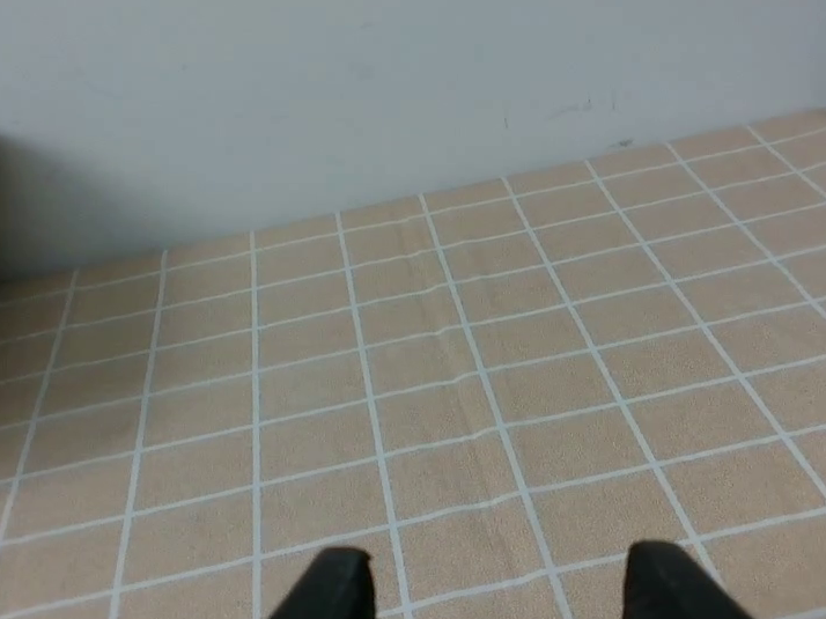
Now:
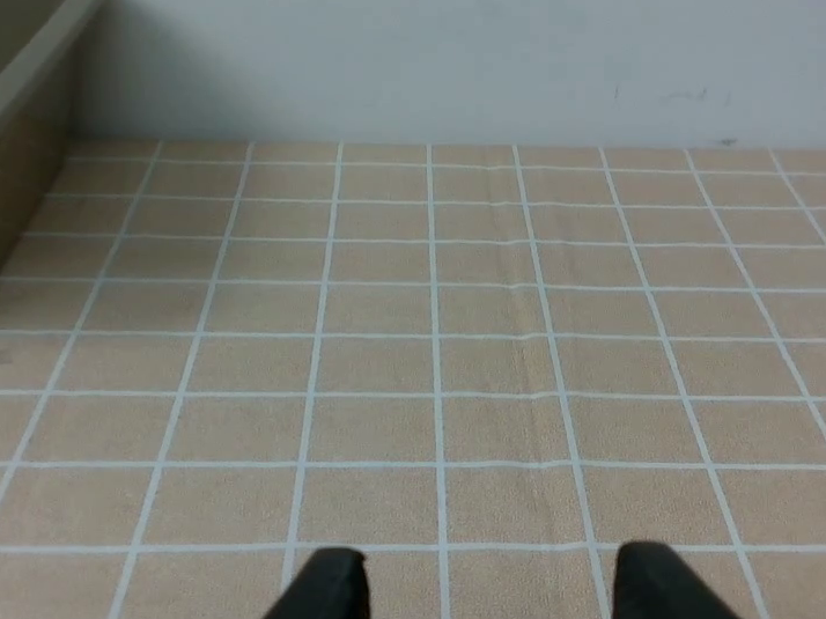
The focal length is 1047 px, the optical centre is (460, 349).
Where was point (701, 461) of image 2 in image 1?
[645, 461]
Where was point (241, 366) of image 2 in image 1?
[184, 473]
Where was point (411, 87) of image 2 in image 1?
[306, 161]
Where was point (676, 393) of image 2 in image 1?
[612, 401]
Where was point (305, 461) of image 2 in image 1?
[260, 553]
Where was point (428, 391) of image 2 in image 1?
[371, 455]
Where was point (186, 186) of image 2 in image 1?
[107, 308]
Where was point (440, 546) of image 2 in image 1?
[403, 607]
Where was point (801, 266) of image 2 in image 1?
[713, 248]
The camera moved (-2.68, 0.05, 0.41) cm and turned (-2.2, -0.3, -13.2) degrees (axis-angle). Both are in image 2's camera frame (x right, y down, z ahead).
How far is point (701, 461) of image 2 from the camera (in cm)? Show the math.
Same point in image 1: (645, 461)
Lens distortion: small
With the camera's turn undone = (645, 461) rotated by (2.2, 0.3, 13.2) degrees = (624, 461)
Disparity in x = 624 - 701 = -77 px
Pixels from centre = 624 - 460 = 164 px
Depth = (focal length × move right - pixels from centre × move ahead) / disparity = (1047 × (-2.68) - 164 × 0.41) / (-77) = (-2805.96 - 67.24) / (-77) = -2873.2 / (-77) = 37.3 cm
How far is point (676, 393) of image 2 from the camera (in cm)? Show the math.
Same point in image 1: (612, 401)
Lens distortion: small
With the camera's turn undone = (612, 401) rotated by (2.2, 0.3, 13.2) degrees = (606, 395)
Disparity in x = 606 - 676 = -70 px
Pixels from centre = 606 - 460 = 146 px
Depth = (focal length × move right - pixels from centre × move ahead) / disparity = (1047 × (-2.68) - 146 × 0.41) / (-70) = (-2805.96 - 59.86) / (-70) = -2865.82 / (-70) = 40.9 cm
